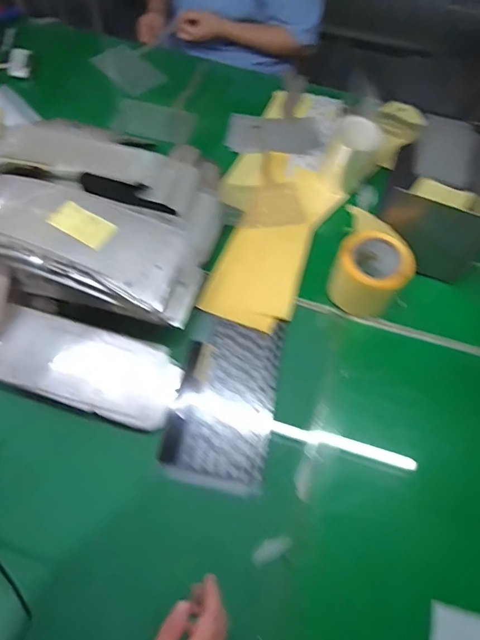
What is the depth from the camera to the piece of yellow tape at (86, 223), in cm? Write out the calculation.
Opposite edges: (55, 210), (109, 240)
Actual size across the line of sight: about 9.0 cm
Size in pixels = sqrt((109 - 55)^2 + (240 - 210)^2) = 62 px
Focal length: about 430 px
Depth = focal length * actual size / size in pixels = 430 * 9.0 / 62 = 62.4 cm
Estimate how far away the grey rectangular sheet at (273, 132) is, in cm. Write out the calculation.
Opposite edges: (225, 134), (322, 138)
Actual size across the line of sight: about 21.8 cm
Size in pixels = sqrt((322 - 225)^2 + (138 - 134)^2) = 97 px
Depth = focal length * actual size / size in pixels = 430 * 21.8 / 97 = 96.6 cm
